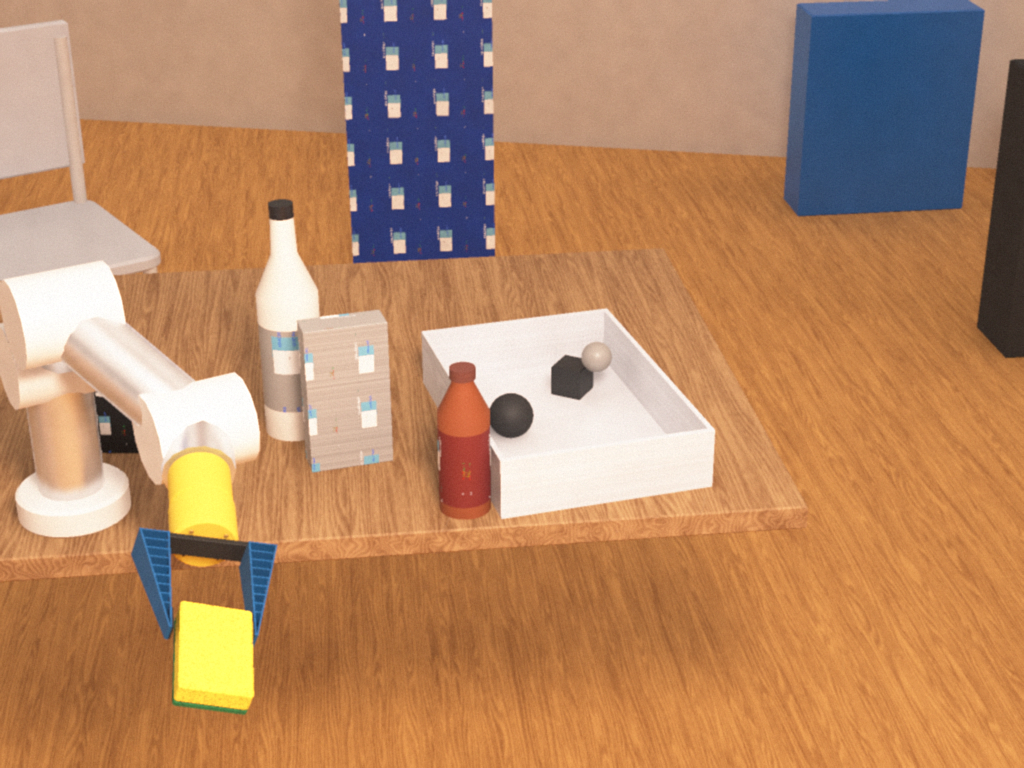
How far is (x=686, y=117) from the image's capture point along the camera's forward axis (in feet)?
17.479

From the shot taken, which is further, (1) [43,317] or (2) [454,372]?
(2) [454,372]

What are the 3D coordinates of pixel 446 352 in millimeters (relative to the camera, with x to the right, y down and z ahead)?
(-87, -42, 2210)

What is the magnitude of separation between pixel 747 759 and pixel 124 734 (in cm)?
99.0

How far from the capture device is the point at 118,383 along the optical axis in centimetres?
170.9

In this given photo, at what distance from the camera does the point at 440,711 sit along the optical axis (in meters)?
2.696

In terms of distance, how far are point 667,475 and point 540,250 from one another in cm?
268.7

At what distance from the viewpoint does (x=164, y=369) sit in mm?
1720

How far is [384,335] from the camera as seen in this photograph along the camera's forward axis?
1951 millimetres

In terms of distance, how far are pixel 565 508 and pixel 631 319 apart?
563 millimetres

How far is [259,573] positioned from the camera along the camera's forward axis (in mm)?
1593

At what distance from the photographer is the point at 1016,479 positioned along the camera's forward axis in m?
3.383

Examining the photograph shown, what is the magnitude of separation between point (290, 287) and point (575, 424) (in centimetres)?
40.1

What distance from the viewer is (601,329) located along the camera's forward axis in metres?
2.263

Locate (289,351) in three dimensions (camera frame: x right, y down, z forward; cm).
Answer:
(-27.2, -4.0, 202.1)

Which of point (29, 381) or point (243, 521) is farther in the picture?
point (243, 521)

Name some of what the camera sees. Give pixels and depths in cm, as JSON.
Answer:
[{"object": "cube", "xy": [570, 378], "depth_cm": 215.7}, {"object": "bottle", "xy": [464, 447], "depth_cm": 185.5}]

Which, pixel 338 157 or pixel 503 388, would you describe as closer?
pixel 503 388
